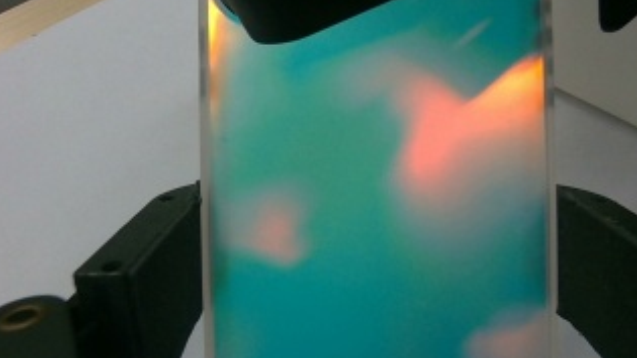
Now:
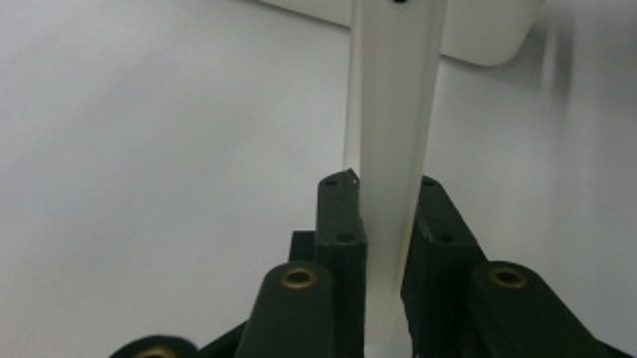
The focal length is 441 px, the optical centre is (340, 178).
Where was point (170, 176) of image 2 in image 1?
hidden
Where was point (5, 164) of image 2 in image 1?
hidden
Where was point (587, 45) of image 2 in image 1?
out of view
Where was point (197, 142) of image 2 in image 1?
hidden
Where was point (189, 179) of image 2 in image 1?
hidden
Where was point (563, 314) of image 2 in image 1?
on the gripper
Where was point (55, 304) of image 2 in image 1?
hidden
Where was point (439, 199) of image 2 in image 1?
on the gripper
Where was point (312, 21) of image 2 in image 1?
hidden
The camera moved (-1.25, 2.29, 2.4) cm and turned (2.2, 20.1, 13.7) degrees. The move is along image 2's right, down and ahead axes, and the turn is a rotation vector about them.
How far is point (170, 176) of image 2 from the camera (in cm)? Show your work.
Same point in image 1: hidden, so can't triangulate
Depth ≈ 19.9 cm
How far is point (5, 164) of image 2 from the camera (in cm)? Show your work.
Same point in image 1: hidden, so can't triangulate
Depth ≈ 19.4 cm
